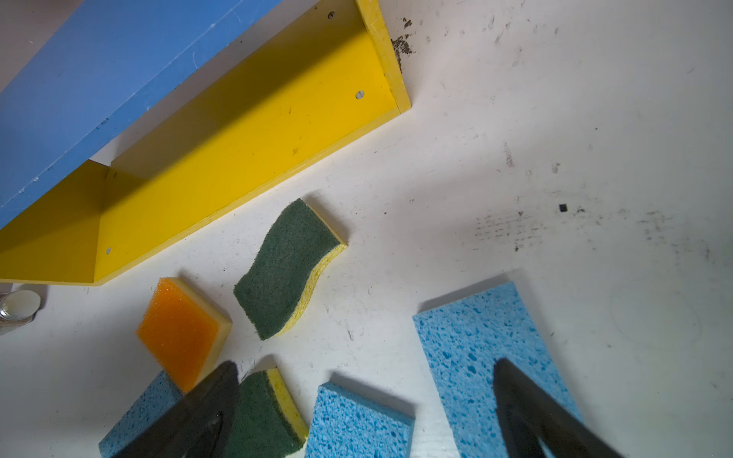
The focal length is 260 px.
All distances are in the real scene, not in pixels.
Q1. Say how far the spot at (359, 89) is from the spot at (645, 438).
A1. 0.319 m

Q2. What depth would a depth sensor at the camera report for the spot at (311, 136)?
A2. 0.280 m

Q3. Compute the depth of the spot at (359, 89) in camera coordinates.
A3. 0.269 m

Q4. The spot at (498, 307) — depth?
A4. 0.174 m

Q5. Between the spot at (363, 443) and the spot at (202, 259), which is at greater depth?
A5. the spot at (202, 259)

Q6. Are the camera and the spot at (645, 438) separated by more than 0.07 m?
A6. yes

